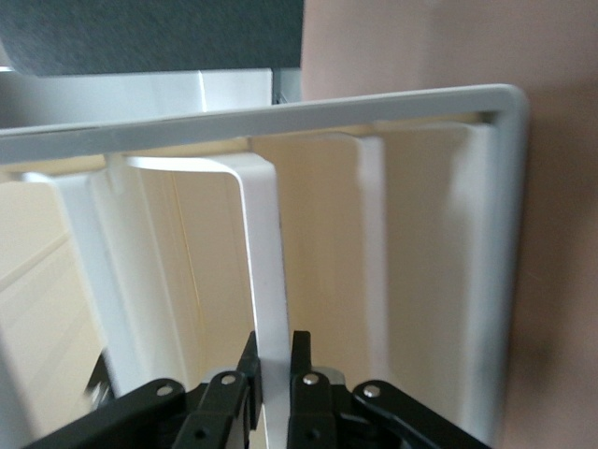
camera range to pixel (350, 359) (cm)	23.3
pixel (351, 278) distance from viewpoint (cm)	21.4
pixel (105, 251) observed depth (cm)	15.1
depth reading for pixel (141, 137) (cm)	14.8
